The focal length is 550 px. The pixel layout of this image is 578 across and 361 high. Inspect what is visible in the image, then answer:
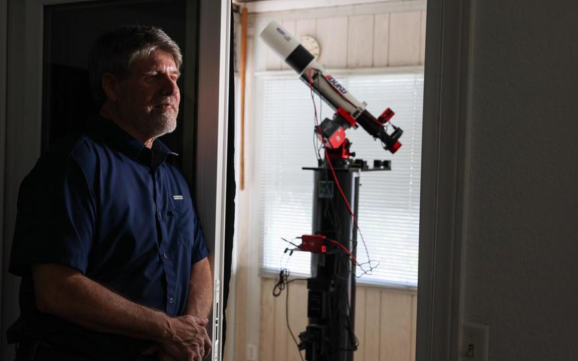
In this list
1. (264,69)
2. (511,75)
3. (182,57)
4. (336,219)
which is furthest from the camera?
(264,69)

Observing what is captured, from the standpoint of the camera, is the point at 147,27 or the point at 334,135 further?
the point at 334,135

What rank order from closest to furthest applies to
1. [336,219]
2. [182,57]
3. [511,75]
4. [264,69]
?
[511,75] < [182,57] < [336,219] < [264,69]

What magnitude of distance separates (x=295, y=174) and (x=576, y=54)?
246cm

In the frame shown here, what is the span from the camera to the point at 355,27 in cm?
335

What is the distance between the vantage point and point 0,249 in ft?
6.01

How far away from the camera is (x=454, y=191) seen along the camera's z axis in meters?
1.23

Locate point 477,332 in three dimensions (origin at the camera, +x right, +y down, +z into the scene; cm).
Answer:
(42, 34, 123)

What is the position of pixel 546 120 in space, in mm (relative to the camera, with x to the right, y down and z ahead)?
(543, -126, 1161)

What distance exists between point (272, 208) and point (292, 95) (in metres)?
0.75

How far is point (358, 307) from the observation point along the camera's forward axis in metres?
3.42

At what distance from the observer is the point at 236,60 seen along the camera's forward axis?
3.54m

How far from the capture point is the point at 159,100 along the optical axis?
1.58 meters

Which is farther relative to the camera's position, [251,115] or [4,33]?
[251,115]

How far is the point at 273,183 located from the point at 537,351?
2.51 m

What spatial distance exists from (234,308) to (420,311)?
254cm

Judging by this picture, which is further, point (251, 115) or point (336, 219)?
point (251, 115)

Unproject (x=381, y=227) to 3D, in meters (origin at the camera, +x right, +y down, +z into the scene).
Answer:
(0.57, 0.28, 3.34)

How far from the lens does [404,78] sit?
3.26 meters

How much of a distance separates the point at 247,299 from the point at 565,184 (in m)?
2.77

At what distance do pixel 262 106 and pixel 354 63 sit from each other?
66 cm

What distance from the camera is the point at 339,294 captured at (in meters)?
2.50

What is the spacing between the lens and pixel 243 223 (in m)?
3.66
